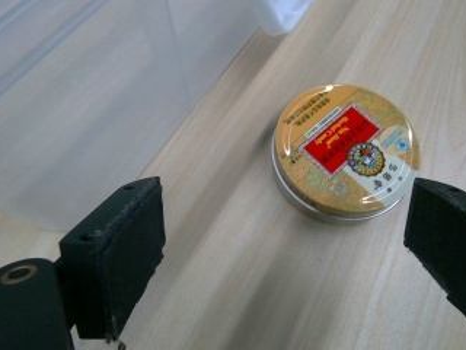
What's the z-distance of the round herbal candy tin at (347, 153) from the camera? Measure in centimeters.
14.9 cm or so.
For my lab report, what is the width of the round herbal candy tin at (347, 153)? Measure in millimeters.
70 mm
